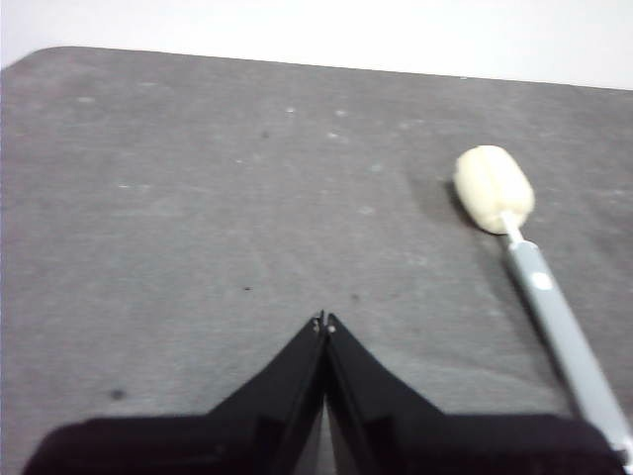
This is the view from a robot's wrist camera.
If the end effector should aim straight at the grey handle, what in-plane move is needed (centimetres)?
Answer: That's 14.4 cm to the right and 8.7 cm down.
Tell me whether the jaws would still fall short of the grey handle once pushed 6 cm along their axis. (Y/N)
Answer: Y
